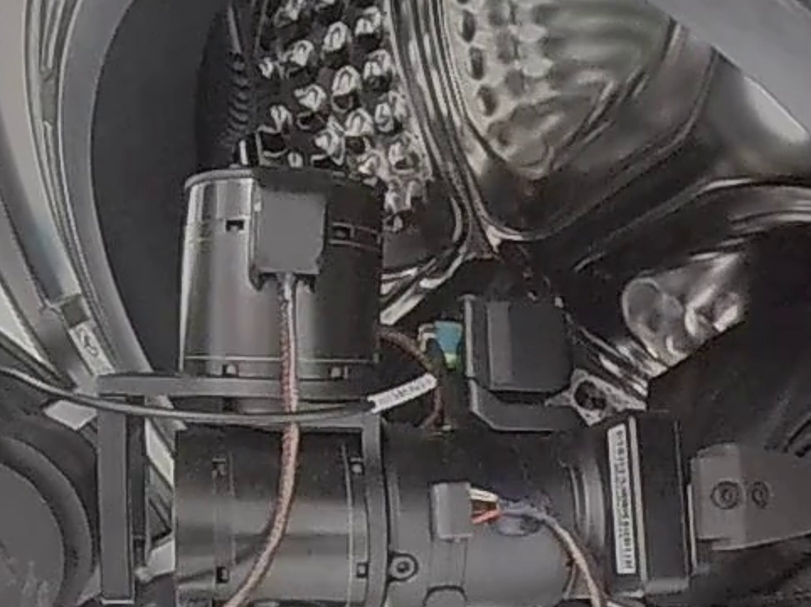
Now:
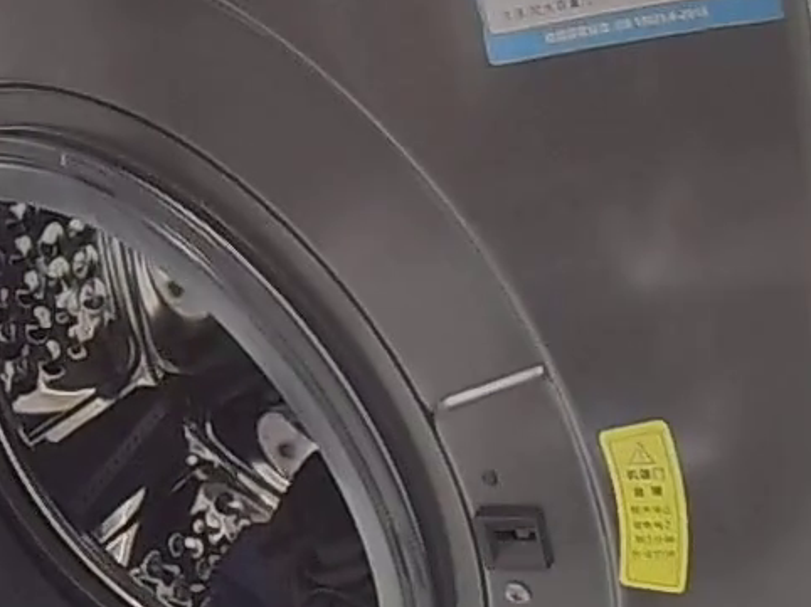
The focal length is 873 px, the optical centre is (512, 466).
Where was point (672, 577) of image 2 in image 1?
out of view
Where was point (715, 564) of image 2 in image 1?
out of view
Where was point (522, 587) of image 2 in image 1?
out of view
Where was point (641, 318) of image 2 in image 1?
out of view
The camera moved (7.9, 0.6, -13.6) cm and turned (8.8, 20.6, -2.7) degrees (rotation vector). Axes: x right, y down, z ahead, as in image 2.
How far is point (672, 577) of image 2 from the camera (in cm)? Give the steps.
Same point in image 1: out of view, so can't triangulate
Estimated depth ~ 24.7 cm
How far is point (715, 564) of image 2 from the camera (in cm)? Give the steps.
Same point in image 1: out of view, so can't triangulate
Estimated depth ~ 23.9 cm
